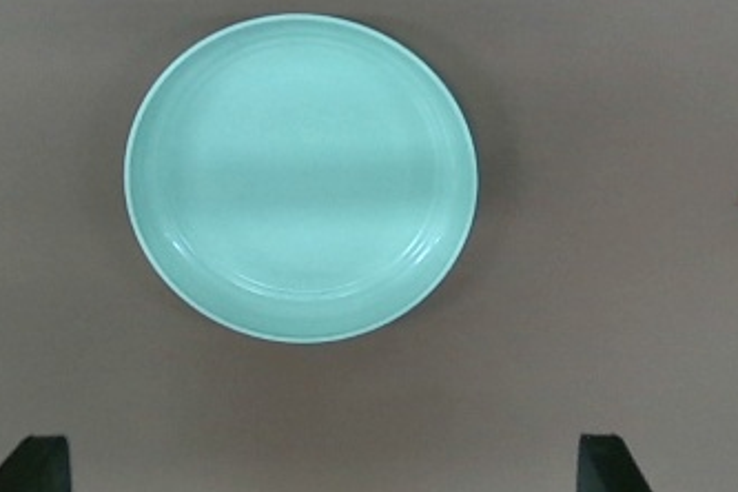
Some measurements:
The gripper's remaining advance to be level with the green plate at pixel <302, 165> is 344 millimetres.
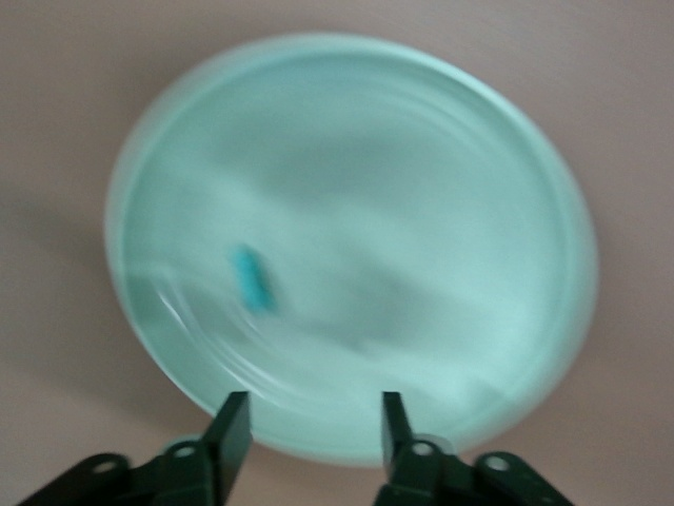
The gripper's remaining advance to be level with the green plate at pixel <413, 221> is 23 millimetres.
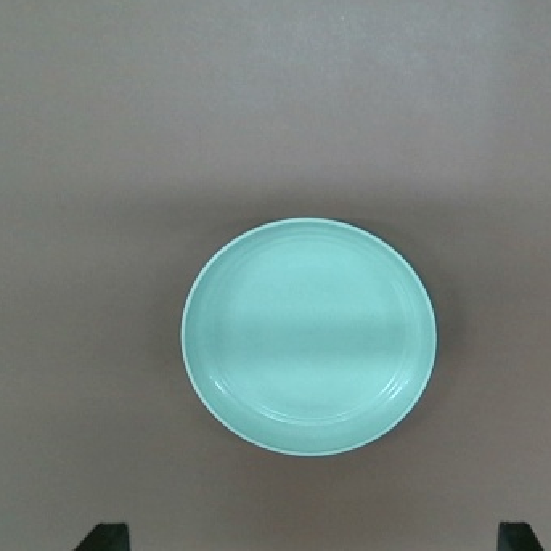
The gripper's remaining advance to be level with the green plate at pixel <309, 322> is 345 millimetres.
